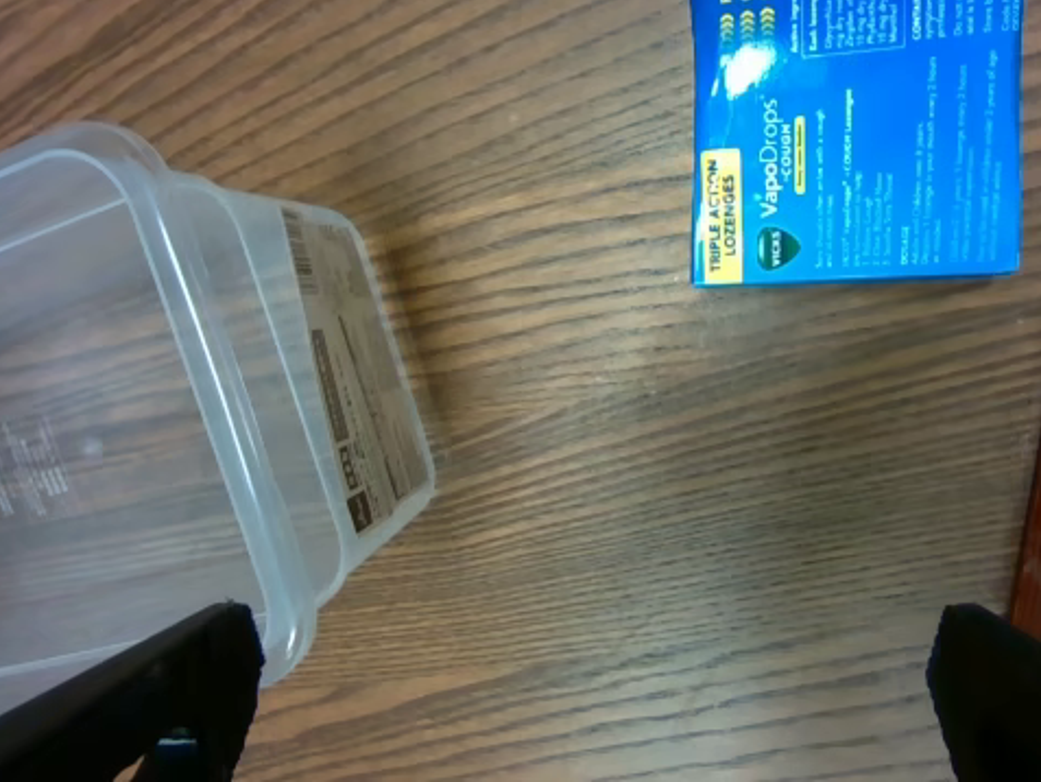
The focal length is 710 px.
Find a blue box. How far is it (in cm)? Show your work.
Position in the image: (856, 114)
Opposite edges: (697, 140), (1018, 140)
Size in the image = 1018 - 697 = 321 px
Actual size ≈ 7.6 cm
Depth = focal length · actual size / size in the image = 710 · 7.6 / 321 = 16.8 cm
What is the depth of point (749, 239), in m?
0.186
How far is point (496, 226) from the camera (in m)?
0.234
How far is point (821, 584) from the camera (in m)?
0.228
